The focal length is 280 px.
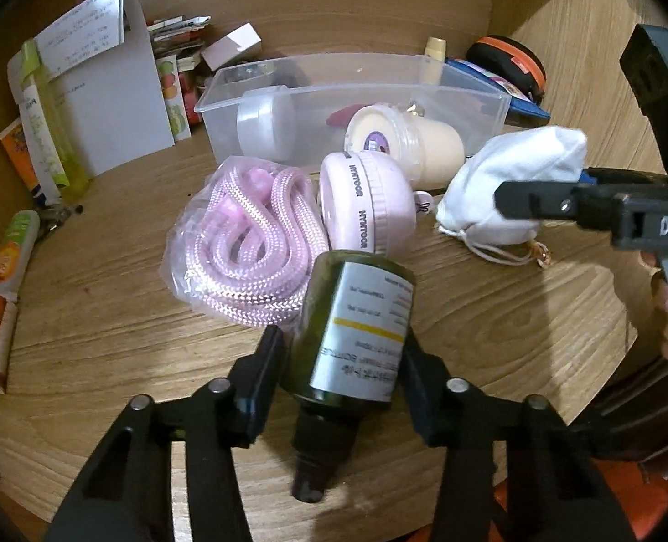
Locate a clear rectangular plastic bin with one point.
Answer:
(476, 103)

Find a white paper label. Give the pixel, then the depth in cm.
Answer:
(355, 326), 8.3 cm

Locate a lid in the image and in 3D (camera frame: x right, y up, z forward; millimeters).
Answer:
(408,142), at (42, 72, 143)

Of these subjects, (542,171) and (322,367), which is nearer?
(322,367)

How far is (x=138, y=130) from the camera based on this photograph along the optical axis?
9.19 inches

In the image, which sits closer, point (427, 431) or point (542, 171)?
point (427, 431)

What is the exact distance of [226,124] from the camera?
158mm

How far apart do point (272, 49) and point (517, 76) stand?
37.1 centimetres

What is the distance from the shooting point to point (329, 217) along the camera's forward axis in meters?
0.126

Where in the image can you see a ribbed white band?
(366,204)

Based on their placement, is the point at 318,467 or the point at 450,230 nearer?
the point at 318,467

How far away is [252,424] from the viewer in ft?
0.218

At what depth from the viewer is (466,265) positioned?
0.516 feet

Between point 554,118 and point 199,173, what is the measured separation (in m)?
0.506

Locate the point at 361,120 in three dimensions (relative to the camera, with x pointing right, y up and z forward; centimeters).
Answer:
(1.8, 10.1, 16.8)

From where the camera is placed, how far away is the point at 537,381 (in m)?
0.109

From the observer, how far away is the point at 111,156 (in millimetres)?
238

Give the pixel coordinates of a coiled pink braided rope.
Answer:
(244, 244)

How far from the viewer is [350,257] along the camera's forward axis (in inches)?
3.60

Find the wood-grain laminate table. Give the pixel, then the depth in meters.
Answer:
(111, 331), 0.127 meters

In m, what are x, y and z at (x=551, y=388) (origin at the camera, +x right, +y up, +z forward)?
(0.114, -0.064, 0.105)

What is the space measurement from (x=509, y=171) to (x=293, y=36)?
378 millimetres

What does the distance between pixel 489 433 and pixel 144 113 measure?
37.1 centimetres
